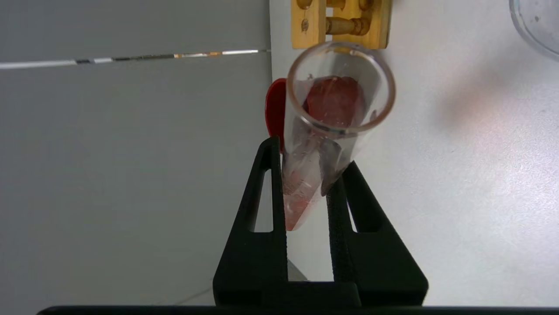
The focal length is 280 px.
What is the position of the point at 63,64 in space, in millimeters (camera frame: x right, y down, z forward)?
(-248, -106, 324)

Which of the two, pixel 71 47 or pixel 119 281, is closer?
pixel 71 47

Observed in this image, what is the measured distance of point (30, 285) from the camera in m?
0.38

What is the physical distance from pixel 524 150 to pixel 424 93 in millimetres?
86

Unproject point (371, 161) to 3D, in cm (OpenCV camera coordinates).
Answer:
(10.9, 0.7, 32.3)

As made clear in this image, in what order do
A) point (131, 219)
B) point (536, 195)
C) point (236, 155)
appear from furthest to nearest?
point (236, 155), point (131, 219), point (536, 195)

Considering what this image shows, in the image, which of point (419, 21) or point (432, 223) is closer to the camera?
point (419, 21)

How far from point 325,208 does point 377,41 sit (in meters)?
0.25

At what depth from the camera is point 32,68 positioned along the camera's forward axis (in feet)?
1.02

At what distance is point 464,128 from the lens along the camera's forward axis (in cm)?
22.8

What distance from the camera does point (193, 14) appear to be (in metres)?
0.38

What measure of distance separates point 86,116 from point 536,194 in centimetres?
45.5

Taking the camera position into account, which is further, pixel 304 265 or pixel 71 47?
pixel 304 265

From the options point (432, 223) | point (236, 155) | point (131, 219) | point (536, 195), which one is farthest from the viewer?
point (236, 155)

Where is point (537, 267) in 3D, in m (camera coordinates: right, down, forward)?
(0.191, 0.081, 0.204)

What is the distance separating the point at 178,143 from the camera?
42.3 centimetres

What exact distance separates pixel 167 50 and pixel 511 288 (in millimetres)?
442

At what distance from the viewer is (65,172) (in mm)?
356

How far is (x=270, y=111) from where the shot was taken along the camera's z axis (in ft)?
1.06

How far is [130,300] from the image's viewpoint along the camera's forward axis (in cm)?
44.8

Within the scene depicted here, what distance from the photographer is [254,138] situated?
0.49 m

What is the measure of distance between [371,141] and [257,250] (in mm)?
267

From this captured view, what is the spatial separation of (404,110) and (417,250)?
14.6 cm
